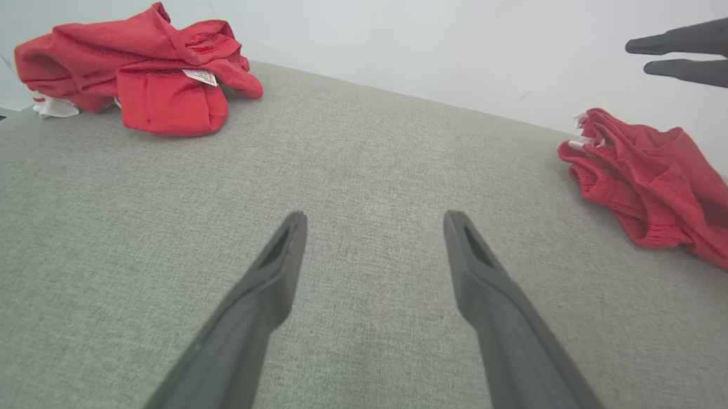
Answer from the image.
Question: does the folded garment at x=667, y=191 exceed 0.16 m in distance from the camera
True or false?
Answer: true

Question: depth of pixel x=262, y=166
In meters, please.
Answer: about 0.273 m

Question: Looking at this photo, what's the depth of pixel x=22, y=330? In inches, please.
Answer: about 6.5 in

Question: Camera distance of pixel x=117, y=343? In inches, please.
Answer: about 6.6 in

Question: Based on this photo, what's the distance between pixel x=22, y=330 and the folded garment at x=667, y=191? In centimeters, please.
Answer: about 41.9 cm

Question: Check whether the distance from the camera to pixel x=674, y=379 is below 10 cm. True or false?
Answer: false

